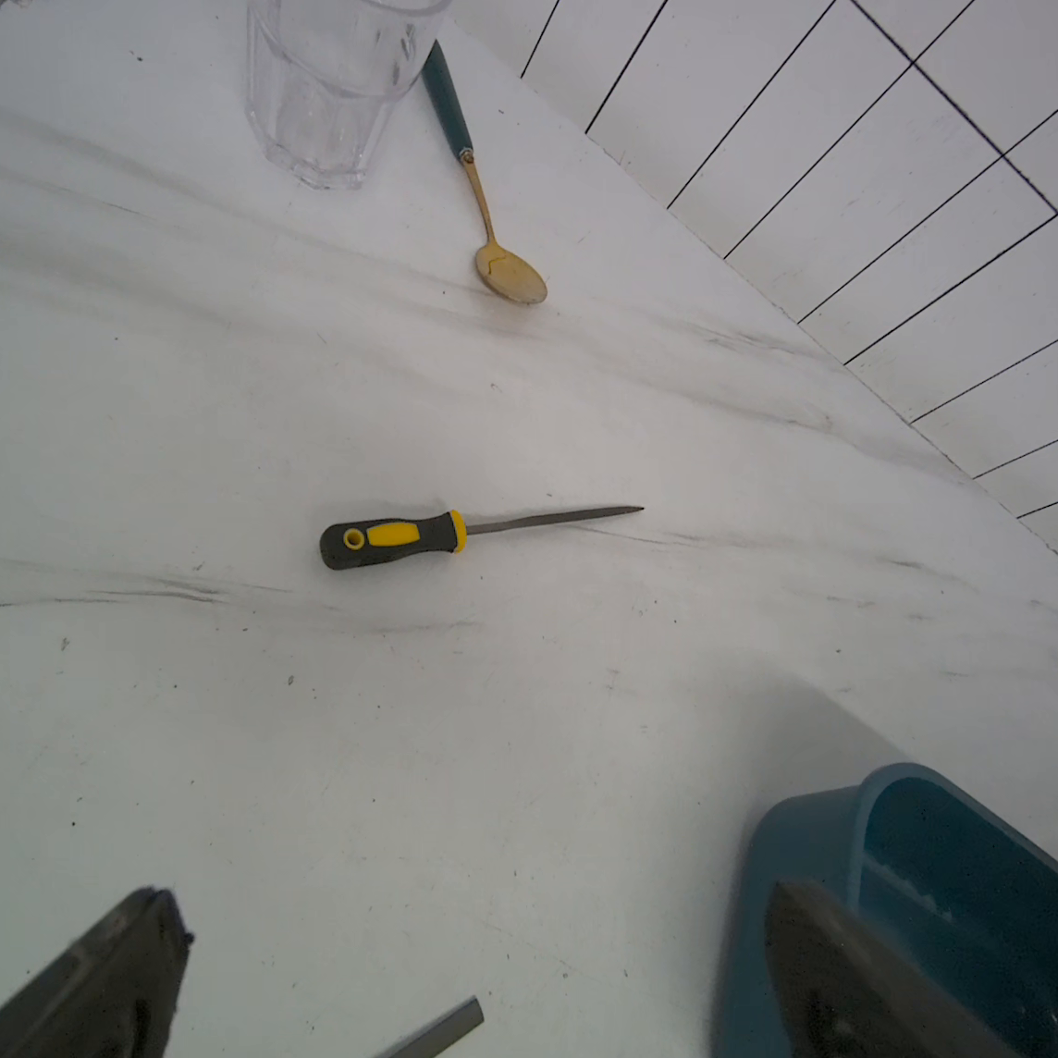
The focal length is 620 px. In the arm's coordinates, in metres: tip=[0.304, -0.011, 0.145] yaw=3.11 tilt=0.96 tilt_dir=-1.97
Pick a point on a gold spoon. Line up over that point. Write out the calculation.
Gold spoon: pixel (508, 275)
Going straight down, the gripper lands at: (272, 873)
Offset right in the picture ≈ 0.095 m
Offset up in the picture ≈ 0.270 m
Picture right, in the arm's axes = (cos(yaw), sin(yaw)) = (cos(3.11), sin(3.11)) = (-1.000, 0.032)
Picture up, in the arm's axes = (-sin(yaw), cos(yaw)) = (-0.032, -1.000)
Move = offset right * picture right + offset up * picture up = 0.095 * (-1.000, 0.032) + 0.270 * (-0.032, -1.000) = (-0.104, -0.267) m
Target = tip + move = (0.304, -0.011) + (-0.104, -0.267) = (0.200, -0.278) m
Distance to move = sqrt((-0.104)^2 + (-0.267)^2) = 0.287 m
Lined up already (within 0.02 m)? 0.287 >= 0.02, so no
